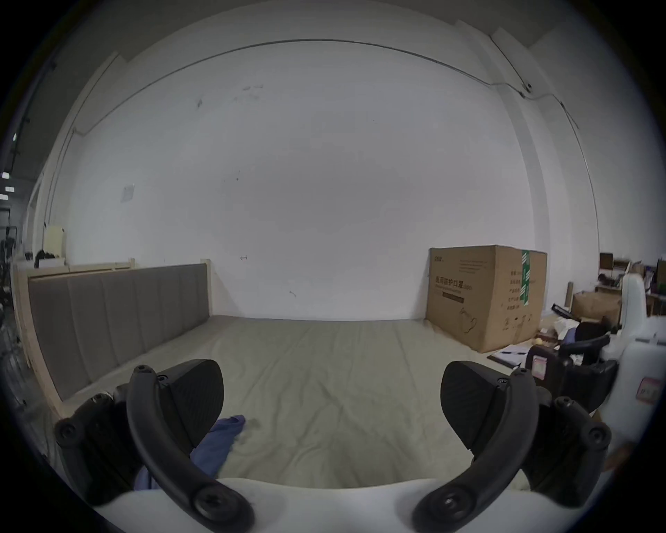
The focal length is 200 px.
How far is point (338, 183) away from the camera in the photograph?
1201mm

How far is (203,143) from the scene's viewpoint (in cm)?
112.6

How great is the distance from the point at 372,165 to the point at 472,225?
878mm

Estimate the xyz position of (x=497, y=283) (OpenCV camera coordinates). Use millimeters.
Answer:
(718, 71, 669)

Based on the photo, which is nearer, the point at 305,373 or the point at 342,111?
the point at 305,373

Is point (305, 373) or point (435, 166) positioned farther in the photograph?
point (435, 166)

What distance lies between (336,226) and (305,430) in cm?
107.5

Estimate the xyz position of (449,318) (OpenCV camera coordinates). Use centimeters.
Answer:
(67.4, 29.9, 99.7)

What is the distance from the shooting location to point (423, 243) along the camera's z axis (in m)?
1.247

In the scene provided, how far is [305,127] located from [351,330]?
1.382 meters

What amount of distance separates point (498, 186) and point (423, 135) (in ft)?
2.607

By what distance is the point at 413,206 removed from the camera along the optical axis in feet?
4.017

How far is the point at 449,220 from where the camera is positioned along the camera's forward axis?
1.234m

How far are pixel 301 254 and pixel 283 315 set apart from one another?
1.357ft

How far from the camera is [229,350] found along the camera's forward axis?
0.715 meters

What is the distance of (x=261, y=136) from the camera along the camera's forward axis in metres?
1.154

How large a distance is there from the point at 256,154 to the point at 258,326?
3.733ft

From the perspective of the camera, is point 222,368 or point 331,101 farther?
point 331,101

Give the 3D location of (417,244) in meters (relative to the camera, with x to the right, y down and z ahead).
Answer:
(0.563, -0.152, 1.247)

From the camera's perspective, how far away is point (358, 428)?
366mm

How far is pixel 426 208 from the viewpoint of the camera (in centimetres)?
122.6
